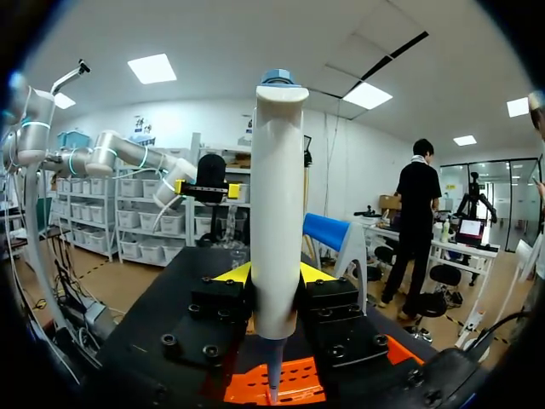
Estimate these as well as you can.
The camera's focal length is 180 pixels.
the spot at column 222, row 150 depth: 208.1 centimeters.
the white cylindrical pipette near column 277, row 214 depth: 7.5 centimeters.
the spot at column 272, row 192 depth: 7.4 centimeters.
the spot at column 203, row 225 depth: 200.0 centimeters.
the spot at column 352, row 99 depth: 227.0 centimeters.
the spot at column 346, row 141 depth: 300.3 centimeters.
